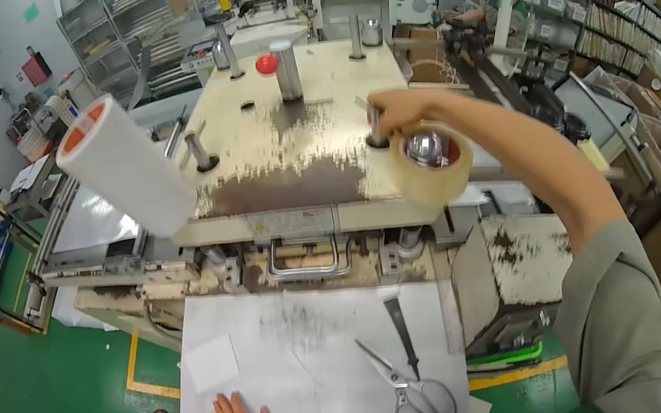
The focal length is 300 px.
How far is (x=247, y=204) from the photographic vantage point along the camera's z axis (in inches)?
15.87

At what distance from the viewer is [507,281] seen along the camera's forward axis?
0.346 metres

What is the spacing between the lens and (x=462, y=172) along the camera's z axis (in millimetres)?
353

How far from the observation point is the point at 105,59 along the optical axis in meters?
2.531

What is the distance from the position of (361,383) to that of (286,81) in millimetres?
530

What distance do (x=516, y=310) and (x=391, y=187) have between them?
0.239m

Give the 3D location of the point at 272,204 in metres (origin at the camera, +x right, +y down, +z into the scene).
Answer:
(-0.078, -0.003, 0.400)

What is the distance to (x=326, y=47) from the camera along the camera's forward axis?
67.6cm

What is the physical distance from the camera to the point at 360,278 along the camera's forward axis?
0.556 metres

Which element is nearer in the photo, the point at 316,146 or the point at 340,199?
the point at 340,199

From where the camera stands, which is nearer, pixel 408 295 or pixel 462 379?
pixel 462 379

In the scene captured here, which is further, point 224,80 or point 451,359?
point 224,80

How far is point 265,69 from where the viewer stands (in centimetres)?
43.5

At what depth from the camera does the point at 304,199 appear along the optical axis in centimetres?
40.1

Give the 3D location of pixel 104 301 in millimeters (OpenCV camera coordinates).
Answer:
(-675, 262, 680)

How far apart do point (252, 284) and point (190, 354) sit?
18.9 cm

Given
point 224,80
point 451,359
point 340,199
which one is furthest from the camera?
point 224,80

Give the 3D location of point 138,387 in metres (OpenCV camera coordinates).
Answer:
(-1.141, 1.035, 1.268)

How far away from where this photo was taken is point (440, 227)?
51.8 centimetres

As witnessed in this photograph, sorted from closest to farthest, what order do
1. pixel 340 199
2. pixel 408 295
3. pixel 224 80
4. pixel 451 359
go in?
1. pixel 340 199
2. pixel 451 359
3. pixel 408 295
4. pixel 224 80

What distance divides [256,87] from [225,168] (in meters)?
0.240

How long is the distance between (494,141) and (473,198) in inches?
12.88

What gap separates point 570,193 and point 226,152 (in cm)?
47.4
